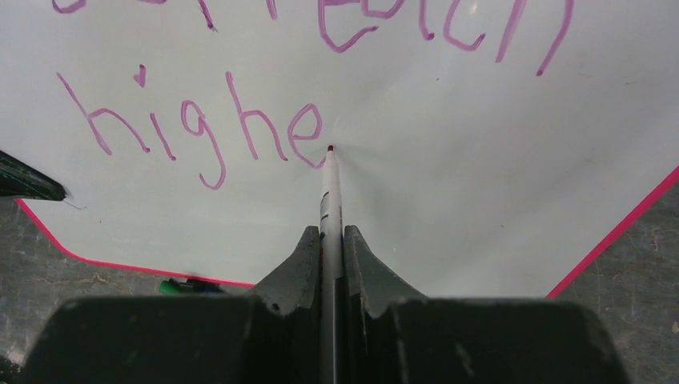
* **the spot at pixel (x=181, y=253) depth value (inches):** 11.3
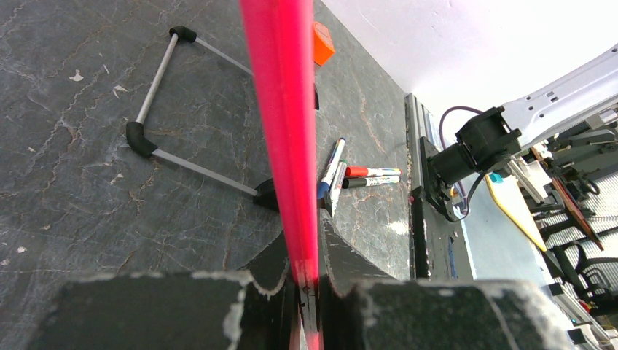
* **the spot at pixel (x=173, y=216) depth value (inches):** 7.9
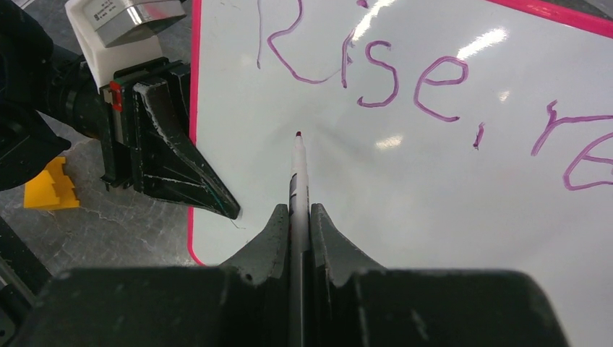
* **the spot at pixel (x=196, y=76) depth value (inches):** 8.3
